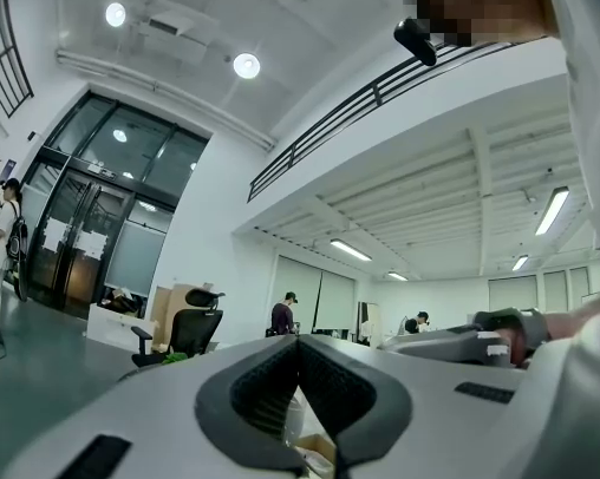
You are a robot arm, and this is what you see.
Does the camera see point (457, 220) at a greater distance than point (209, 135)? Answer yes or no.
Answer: no
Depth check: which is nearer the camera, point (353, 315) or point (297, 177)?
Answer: point (297, 177)
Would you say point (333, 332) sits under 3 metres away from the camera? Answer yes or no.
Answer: no
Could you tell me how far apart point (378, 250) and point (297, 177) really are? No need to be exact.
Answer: 2.5 metres
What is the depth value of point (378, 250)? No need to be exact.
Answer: 3.6 metres
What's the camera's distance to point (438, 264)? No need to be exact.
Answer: 4.0 metres
